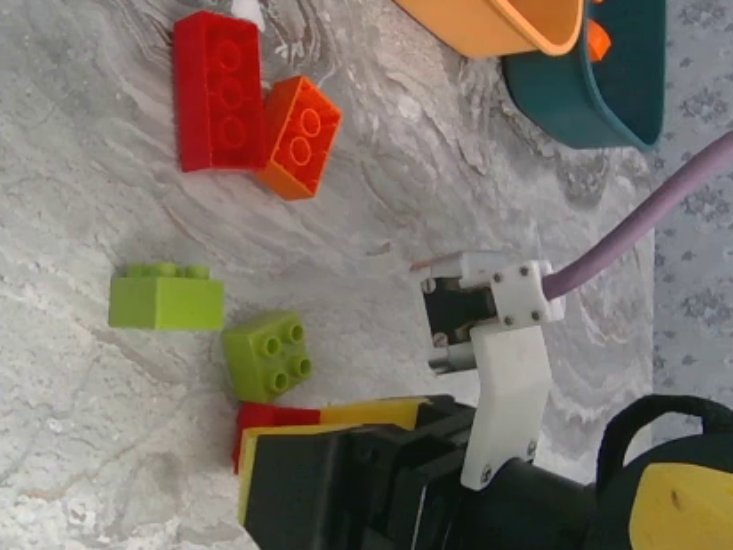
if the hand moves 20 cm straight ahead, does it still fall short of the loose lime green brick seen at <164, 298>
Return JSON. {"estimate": false}
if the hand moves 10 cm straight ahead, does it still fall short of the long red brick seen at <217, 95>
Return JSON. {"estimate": true}
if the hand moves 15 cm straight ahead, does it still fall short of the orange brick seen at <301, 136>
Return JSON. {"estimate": true}
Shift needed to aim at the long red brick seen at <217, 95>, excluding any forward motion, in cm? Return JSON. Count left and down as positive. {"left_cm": 3.0, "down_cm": -0.2}
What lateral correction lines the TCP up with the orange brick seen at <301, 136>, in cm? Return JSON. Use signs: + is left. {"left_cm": -0.5}
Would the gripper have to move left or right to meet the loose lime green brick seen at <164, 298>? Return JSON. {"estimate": "left"}
